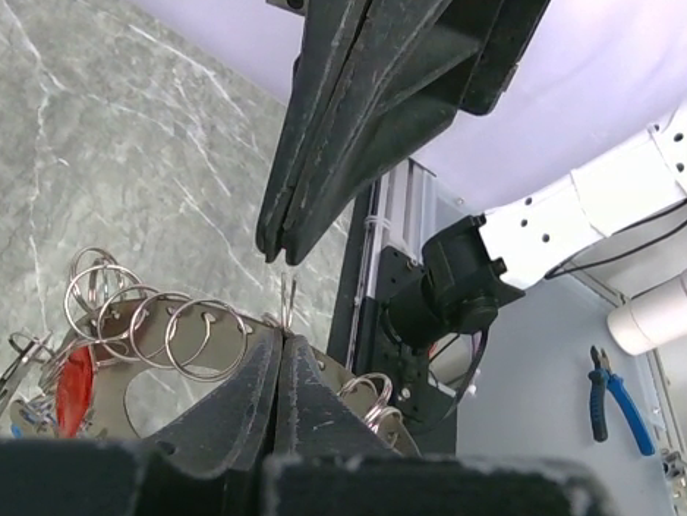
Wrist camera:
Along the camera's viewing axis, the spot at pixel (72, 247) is 17.0 in out.
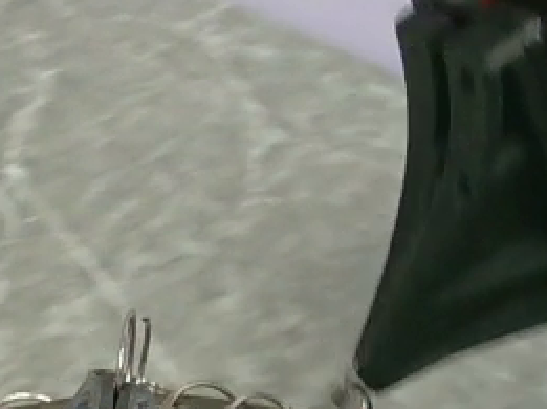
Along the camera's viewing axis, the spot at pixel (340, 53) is 32.3 in out.
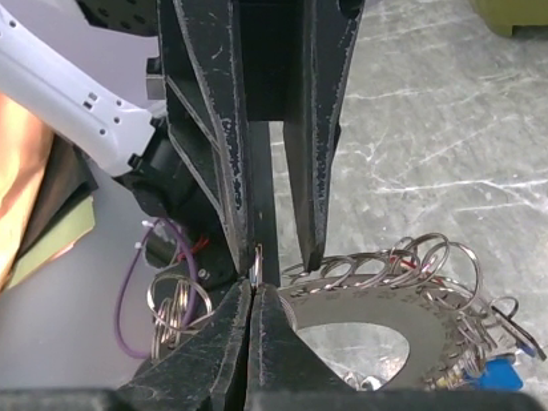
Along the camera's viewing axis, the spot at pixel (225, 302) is 4.9 in out.
